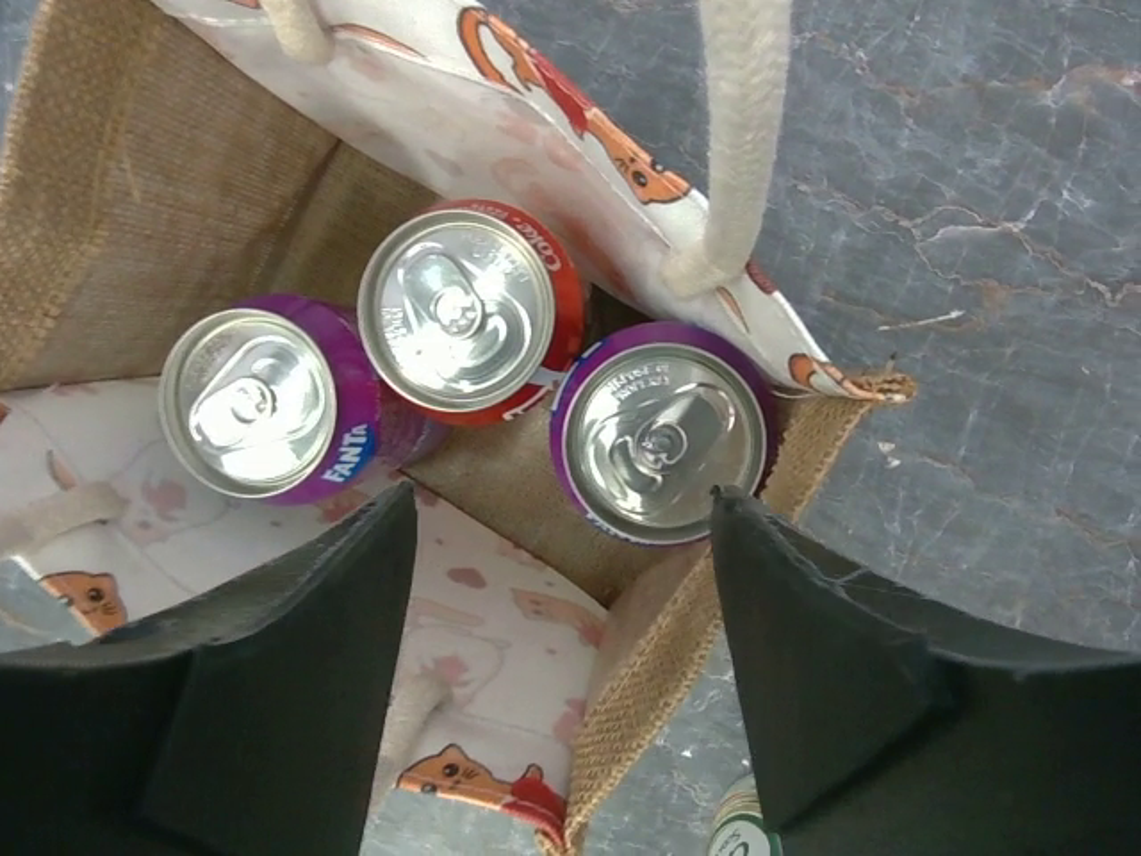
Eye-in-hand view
width of the red can at (473, 295) = 61 mm
depth to the red can at (473, 295) = 184 mm
estimated depth of the canvas bag at (168, 195) = 195 mm
